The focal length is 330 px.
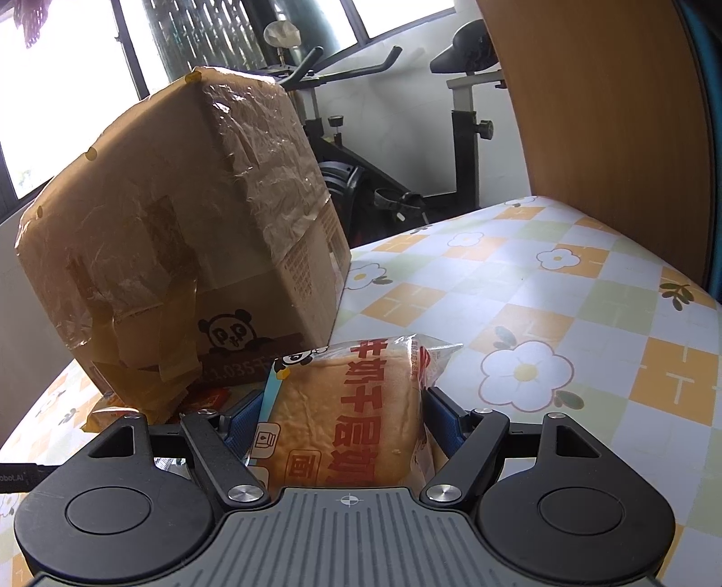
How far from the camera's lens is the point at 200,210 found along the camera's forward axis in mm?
186

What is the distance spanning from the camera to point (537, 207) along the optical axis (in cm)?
37.5

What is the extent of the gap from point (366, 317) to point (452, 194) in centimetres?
76.3

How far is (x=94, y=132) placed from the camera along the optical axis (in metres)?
0.960

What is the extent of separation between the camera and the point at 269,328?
0.229 meters

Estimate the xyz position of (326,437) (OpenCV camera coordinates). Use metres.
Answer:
(-0.007, 0.041, 0.107)

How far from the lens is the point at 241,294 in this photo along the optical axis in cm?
21.6

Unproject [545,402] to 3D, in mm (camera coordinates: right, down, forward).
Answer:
(102, 45, 150)

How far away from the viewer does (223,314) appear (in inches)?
8.85

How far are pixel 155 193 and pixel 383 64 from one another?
1158mm

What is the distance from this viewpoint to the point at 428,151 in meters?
1.151

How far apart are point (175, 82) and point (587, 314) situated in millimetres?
299

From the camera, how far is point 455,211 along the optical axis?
0.924 meters

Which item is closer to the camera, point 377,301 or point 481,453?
point 481,453

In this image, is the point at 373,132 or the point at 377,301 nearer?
the point at 377,301

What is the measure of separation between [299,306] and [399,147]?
121.9 centimetres

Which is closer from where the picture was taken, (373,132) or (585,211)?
(585,211)

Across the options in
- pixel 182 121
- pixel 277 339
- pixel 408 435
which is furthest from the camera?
pixel 277 339

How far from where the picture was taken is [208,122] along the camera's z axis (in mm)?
159

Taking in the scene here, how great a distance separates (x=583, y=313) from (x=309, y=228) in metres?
0.222

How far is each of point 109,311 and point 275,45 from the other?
1672mm

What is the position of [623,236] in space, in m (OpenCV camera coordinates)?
(0.281, -0.079, 0.253)

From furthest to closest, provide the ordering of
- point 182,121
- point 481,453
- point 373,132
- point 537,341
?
point 373,132
point 537,341
point 182,121
point 481,453
